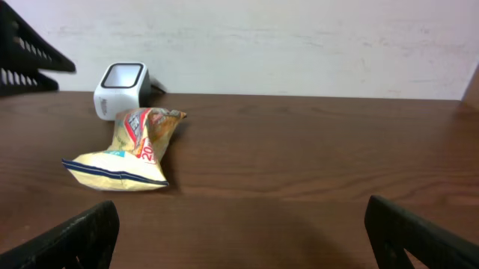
[INFO] TCP to the chip bag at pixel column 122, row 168 along tool axis: 0.173 meters
[INFO] required lateral move for the chip bag: left
